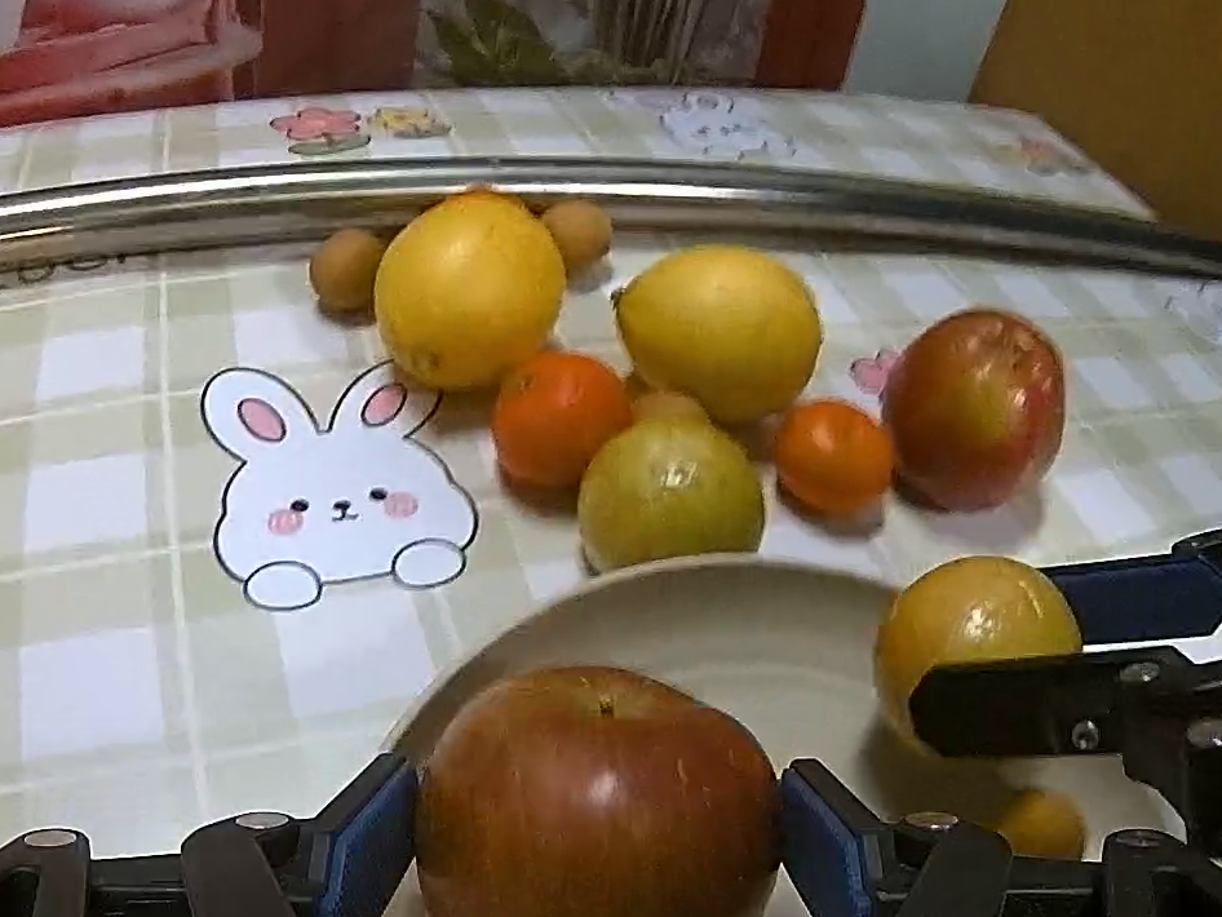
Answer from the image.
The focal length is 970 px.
Seen from the camera, the beige plate lies at a depth of 23.2 cm.
Edge to edge, the yellow fruit at column 722, row 324 spans 5.7 cm.
